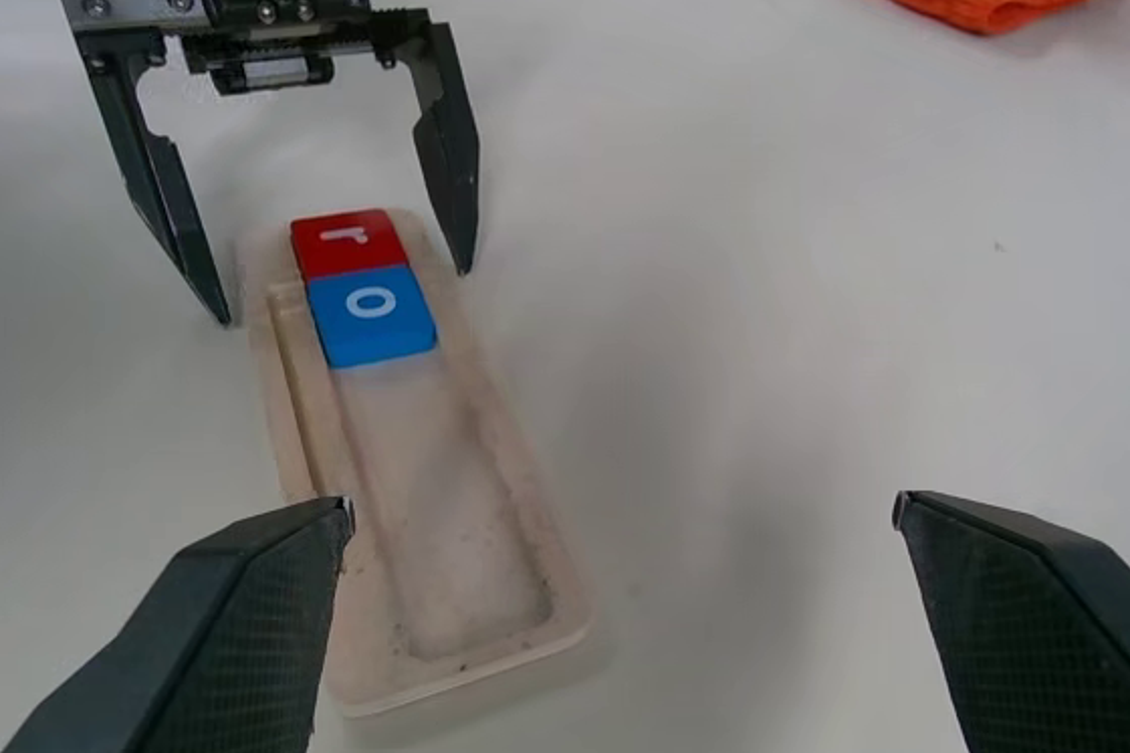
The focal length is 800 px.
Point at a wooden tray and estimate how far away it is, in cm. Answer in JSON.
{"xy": [461, 590], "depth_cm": 19.8}
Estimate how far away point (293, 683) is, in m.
0.082
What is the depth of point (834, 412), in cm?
25.2
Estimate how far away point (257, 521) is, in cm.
8.7
